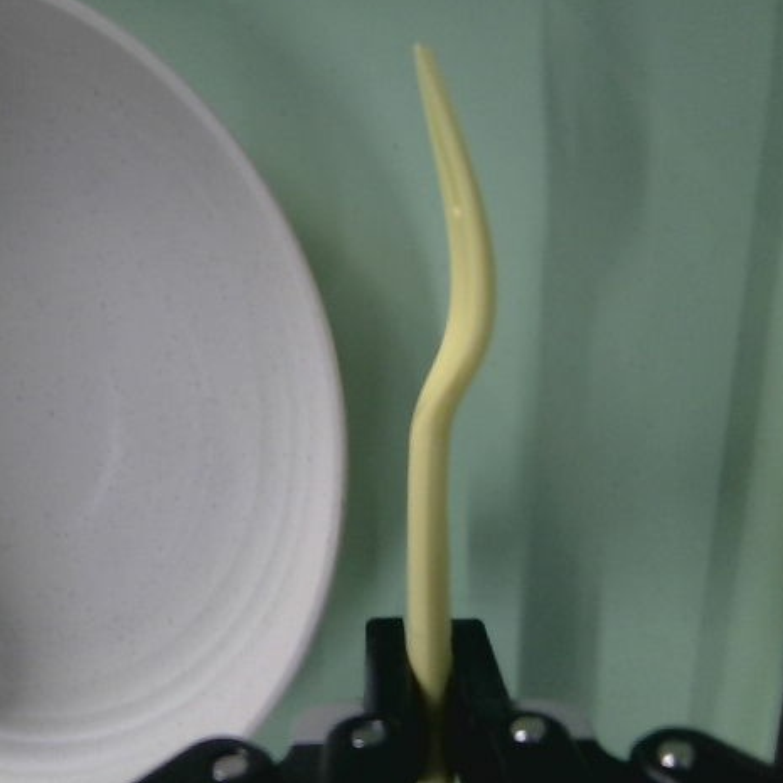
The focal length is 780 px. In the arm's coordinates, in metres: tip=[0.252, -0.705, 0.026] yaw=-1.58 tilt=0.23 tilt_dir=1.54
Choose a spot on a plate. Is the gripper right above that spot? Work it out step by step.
Plate: pixel (91, 428)
Spot straight below the gripper: (437, 635)
Error right in the picture ≈ -0.080 m
Error up in the picture ≈ 0.047 m
Picture right, in the arm's axes = (cos(yaw), sin(yaw)) = (cos(-1.58), sin(-1.58)) = (-0.009, -1.000)
Picture up, in the arm's axes = (-sin(yaw), cos(yaw)) = (1.000, -0.009)
Move = error right · picture right + error up · picture up = -0.080 · (-0.009, -1.000) + 0.047 · (1.000, -0.009) = (0.048, 0.080) m
New position = tip + move = (0.252, -0.705) + (0.048, 0.080) = (0.300, -0.625) m
Length of the move = √(0.048² + 0.080²) = 0.093 m
Lined up (within 0.02 m)? 0.093 ≥ 0.02, so no
